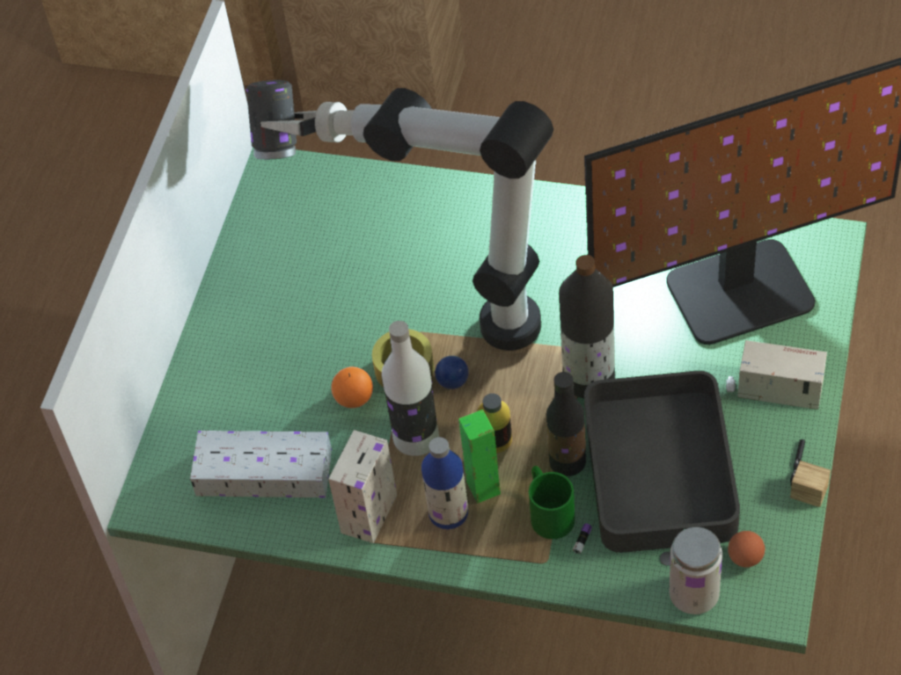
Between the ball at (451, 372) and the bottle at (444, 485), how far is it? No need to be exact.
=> around 1 ft
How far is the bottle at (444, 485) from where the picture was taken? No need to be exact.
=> around 10 ft
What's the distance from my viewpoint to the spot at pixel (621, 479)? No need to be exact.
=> around 11 ft
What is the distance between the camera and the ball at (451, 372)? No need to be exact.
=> around 11 ft
